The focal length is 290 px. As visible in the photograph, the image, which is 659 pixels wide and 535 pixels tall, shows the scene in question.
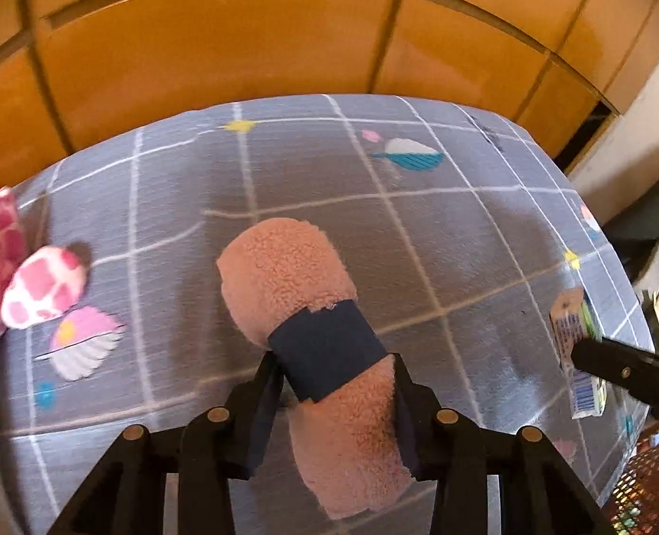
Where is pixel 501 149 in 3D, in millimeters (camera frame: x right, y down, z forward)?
(236, -166, 328)

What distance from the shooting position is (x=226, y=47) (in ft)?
0.744

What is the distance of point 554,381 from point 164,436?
26.4 cm

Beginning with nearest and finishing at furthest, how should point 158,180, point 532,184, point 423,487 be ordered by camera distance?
point 423,487
point 158,180
point 532,184

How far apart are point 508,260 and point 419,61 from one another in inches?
11.68

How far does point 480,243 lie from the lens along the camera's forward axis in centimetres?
23.0

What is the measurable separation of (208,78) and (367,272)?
269mm

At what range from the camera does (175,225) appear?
0.186 meters

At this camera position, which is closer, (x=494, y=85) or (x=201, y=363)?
(x=201, y=363)

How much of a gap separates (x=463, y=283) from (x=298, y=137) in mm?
189

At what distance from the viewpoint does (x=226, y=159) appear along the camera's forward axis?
220 mm

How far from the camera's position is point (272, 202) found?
0.688 ft

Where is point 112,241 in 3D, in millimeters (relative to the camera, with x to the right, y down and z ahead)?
(-159, -21, 171)

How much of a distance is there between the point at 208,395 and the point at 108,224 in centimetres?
15.3

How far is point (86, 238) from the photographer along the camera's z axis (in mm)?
167

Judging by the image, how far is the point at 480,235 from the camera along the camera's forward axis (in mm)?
235

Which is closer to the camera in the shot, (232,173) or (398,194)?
(232,173)

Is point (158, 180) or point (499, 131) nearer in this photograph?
point (158, 180)

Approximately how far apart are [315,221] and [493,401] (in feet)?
0.589

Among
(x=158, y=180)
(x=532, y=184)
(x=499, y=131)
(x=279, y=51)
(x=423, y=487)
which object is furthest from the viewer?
(x=499, y=131)

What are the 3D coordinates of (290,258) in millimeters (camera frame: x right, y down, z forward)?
(-17, -4, 128)

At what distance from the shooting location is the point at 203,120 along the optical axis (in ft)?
0.794

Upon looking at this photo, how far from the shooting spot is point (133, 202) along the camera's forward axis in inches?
7.42
